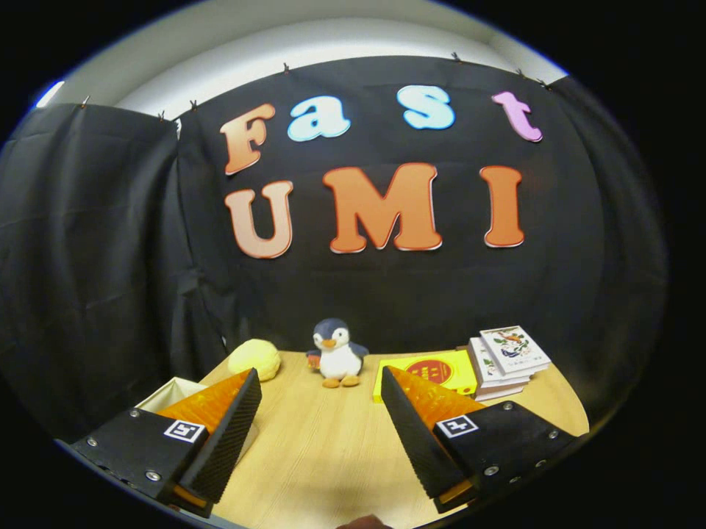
Report the depth value at the wooden table located at (310, 448).
(A) 92 cm (B) 37 cm (C) 58 cm (D) 24 cm
B

Depth of the plush penguin located at (337, 353) from the viewer?
(A) 33 cm (B) 62 cm (C) 217 cm (D) 116 cm
B

Work out how far the point at (485, 201) is from the yellow box located at (432, 369).
(A) 34 cm (B) 59 cm
B

How far is the point at (415, 261) from me, looking through this camera?
(A) 77 cm (B) 43 cm
A

How far is the yellow round plush located at (255, 358) from me, looking through this camera?
(A) 61 cm (B) 30 cm
A

